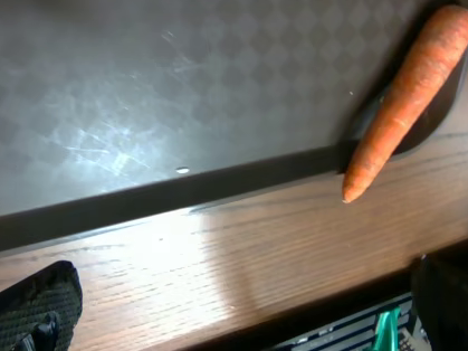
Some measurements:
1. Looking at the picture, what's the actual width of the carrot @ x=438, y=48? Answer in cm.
2.3 cm
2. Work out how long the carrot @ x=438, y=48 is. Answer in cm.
13.2 cm
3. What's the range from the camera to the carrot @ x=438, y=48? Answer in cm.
20.9 cm
